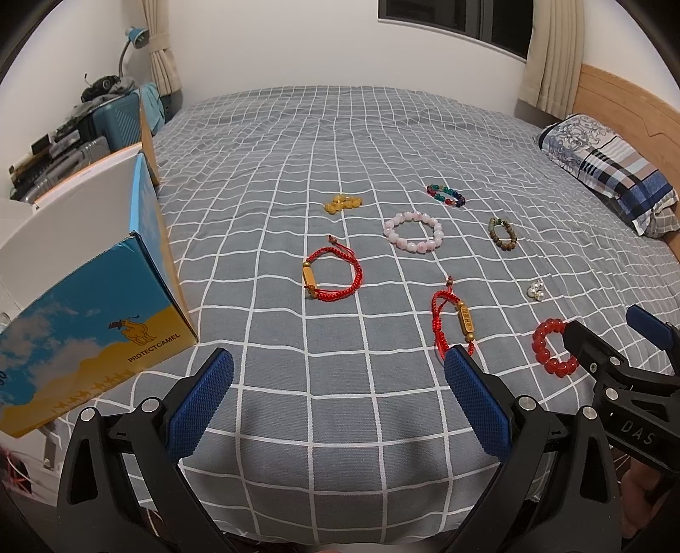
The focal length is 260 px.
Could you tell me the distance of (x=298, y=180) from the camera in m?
0.40

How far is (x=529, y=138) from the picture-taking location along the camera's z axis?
0.79 m

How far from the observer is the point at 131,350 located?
153 mm

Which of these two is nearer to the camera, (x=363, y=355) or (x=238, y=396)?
(x=238, y=396)

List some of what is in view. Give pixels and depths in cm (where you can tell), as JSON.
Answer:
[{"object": "grey checked bedspread", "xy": [297, 141], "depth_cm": 59.8}, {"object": "checked pillow", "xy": [612, 169]}, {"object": "wooden headboard", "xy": [628, 98]}, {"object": "gold tube", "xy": [465, 319], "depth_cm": 21.7}, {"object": "pink bead bracelet", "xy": [413, 232]}, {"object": "yellow bead bracelet", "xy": [342, 203]}]

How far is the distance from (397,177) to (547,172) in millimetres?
653

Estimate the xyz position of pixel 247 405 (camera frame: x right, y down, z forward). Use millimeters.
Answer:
(-64, 89, 162)

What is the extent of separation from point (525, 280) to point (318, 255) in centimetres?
25.4

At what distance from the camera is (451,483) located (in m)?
0.13

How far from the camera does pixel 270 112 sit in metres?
0.79

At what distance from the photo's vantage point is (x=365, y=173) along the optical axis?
42.6cm

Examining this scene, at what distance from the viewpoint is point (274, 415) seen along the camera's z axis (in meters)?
0.16

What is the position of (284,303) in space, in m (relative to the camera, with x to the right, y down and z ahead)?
(-0.048, 0.021, 0.231)

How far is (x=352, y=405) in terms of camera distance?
0.559 feet

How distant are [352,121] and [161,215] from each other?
678 mm

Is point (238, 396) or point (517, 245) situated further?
point (517, 245)

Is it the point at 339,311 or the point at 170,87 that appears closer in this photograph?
the point at 339,311

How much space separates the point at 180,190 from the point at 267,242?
0.858 ft
